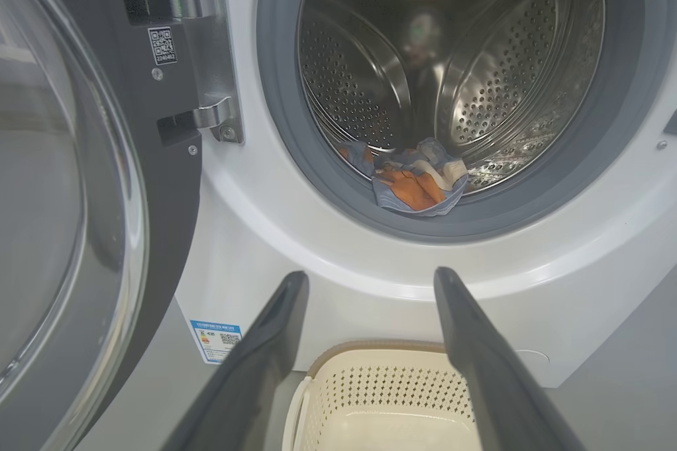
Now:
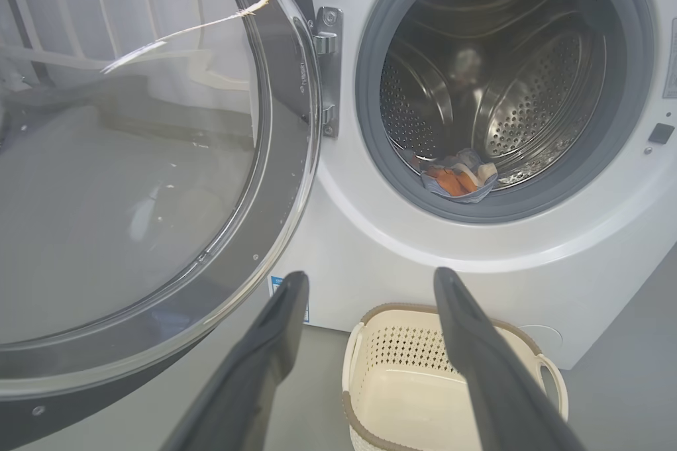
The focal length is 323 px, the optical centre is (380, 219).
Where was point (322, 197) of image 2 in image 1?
[233, 221]
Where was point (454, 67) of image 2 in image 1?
[409, 37]
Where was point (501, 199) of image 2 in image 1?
[476, 208]
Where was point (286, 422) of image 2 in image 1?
out of view
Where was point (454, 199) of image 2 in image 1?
[414, 215]
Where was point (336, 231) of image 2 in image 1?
[264, 264]
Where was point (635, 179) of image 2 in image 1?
[643, 180]
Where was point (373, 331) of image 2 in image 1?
[327, 377]
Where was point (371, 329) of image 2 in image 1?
[323, 377]
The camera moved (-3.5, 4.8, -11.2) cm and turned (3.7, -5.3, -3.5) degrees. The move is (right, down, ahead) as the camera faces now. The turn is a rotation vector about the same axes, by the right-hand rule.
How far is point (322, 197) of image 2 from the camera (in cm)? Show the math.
Same point in image 1: (233, 221)
Lens distortion: small
Corrected for the turn = (233, 221) rotated by (-3.7, 5.3, 3.5) degrees = (267, 234)
Disparity in x = 267 - 322 = -55 px
Pixels from centre = 267 - 380 = -113 px
Depth = (focal length × move right - pixels from centre × move ahead) / disparity = (323 × (-3.5) - (-113) × (-11.2)) / (-55) = (-1130.5 - 1265.6) / (-55) = -2396.1 / (-55) = 43.6 cm
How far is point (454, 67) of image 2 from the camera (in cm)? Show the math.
Same point in image 1: (409, 37)
Lens distortion: small
Corrected for the turn = (409, 37) rotated by (-3.7, 5.3, 3.5) degrees = (448, 64)
Disparity in x = 448 - 454 = -6 px, too small to triangulate
Estimated depth ≈ 60.1 cm
